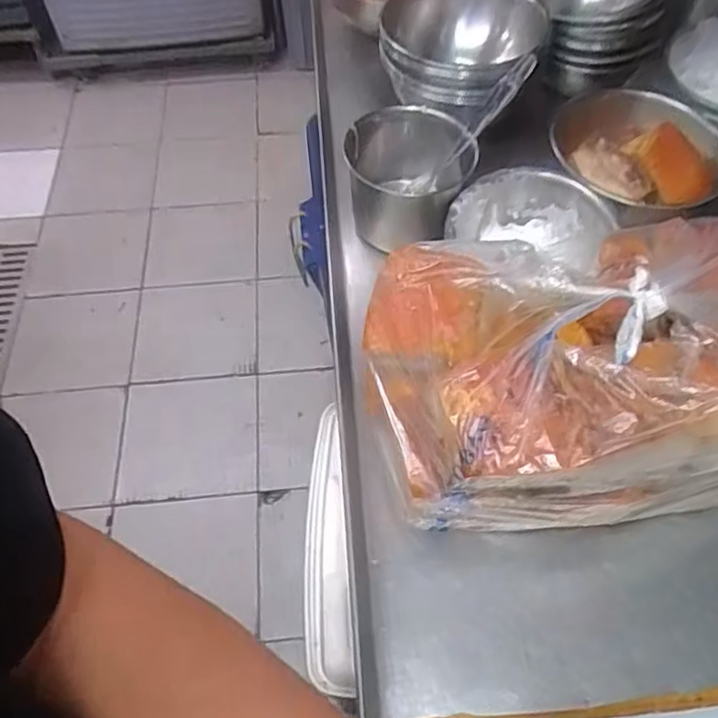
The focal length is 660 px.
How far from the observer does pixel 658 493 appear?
1.344 ft

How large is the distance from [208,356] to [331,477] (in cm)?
74.7

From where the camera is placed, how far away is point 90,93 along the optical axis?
93.09 inches

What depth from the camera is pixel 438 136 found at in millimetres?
631

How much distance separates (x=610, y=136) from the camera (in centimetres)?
66.4

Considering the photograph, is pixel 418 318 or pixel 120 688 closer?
pixel 120 688

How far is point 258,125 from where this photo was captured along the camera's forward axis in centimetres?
215.8

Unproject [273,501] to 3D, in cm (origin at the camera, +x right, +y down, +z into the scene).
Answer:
(-17.9, 30.0, 138.7)

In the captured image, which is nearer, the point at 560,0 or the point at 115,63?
the point at 560,0

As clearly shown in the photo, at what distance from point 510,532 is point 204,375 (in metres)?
1.250

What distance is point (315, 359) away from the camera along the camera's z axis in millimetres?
1584

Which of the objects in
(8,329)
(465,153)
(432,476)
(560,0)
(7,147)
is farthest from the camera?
(7,147)

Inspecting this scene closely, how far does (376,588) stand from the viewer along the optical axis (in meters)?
0.460

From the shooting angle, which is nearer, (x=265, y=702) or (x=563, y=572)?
(x=265, y=702)

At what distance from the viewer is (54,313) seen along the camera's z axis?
1701mm

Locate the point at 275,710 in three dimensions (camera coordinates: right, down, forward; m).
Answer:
(-0.040, 0.167, 0.312)

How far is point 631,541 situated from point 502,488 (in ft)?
0.548

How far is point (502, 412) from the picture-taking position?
0.354 metres

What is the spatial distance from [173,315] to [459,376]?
56.65 inches

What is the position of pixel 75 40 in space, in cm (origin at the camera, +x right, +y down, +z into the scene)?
(-98.6, -110.8, 234.3)

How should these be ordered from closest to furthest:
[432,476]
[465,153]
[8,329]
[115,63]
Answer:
[432,476] < [465,153] < [8,329] < [115,63]

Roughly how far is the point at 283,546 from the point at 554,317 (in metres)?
1.092

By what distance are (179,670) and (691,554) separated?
1.210ft
